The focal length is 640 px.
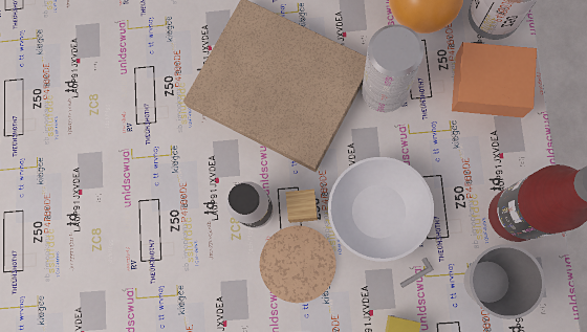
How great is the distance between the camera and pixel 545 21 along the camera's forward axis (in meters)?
1.701

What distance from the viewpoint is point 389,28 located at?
2.003 ft

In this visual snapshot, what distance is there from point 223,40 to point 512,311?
0.427m

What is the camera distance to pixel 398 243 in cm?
69.1

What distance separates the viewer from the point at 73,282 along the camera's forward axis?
2.360 feet

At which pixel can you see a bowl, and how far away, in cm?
(381, 208), 70.9 cm

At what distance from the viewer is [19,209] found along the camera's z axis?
0.739 m

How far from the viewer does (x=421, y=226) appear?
68.5 centimetres

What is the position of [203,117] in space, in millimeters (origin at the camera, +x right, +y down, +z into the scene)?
(-105, -57, 746)

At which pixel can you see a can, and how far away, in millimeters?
(391, 67), 603 millimeters

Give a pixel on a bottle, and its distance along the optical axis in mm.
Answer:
[552,200], 535 mm

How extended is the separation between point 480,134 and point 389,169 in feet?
0.377

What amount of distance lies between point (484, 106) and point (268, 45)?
0.821ft

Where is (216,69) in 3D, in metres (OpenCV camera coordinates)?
(-0.088, -0.111, 0.729)

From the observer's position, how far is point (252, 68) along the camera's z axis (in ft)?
2.385

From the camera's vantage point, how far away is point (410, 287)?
0.695 metres
